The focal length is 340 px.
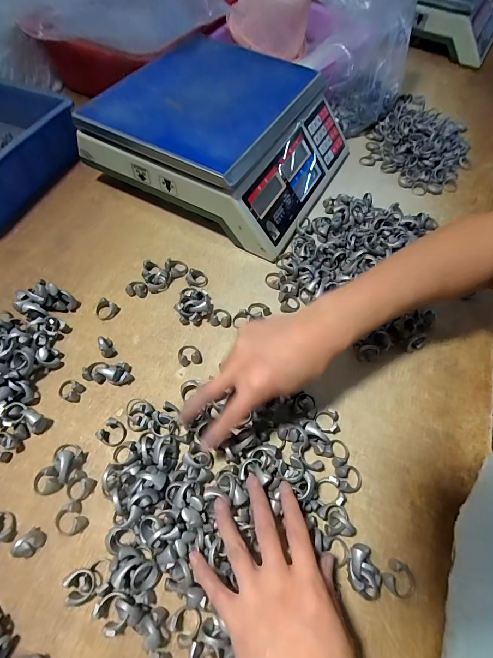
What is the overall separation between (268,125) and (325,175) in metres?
0.132

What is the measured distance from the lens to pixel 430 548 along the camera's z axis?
0.288 metres

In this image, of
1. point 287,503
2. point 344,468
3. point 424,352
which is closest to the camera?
point 287,503

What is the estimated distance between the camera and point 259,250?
1.428 feet

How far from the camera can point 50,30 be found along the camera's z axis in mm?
520

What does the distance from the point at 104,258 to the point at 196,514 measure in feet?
1.052

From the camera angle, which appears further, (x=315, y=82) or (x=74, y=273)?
(x=315, y=82)

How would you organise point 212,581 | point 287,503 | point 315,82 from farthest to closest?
point 315,82, point 287,503, point 212,581

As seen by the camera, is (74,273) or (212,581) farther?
(74,273)

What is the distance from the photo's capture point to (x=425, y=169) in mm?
544

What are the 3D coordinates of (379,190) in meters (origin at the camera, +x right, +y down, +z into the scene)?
(0.210, -0.220, 0.537)

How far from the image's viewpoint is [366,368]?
1.227ft

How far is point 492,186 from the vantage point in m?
0.557

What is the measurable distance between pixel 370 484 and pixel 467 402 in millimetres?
143

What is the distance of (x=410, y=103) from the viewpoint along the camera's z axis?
637mm

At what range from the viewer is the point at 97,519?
11.45 inches

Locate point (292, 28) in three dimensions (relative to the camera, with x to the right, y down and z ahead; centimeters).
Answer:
(8.2, -53.2, 60.1)

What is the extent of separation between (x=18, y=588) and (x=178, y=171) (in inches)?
16.56

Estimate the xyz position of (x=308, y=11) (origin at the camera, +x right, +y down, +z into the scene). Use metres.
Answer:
(0.117, -0.596, 0.637)

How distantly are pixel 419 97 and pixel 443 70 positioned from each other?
0.120m

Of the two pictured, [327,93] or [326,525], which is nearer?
[326,525]

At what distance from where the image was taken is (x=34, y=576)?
10.60 inches

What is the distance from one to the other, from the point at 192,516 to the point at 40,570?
0.127 meters
